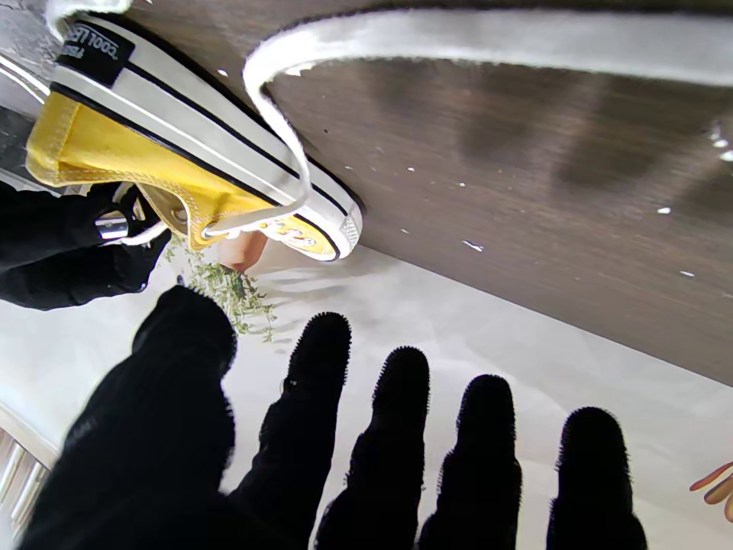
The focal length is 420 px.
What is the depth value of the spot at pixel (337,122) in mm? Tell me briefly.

The spot at pixel (337,122) sits 177mm from the camera.

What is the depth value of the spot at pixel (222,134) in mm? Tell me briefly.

The spot at pixel (222,134) sits 191mm from the camera.

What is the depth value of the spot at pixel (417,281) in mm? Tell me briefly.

The spot at pixel (417,281) sits 548mm from the camera.

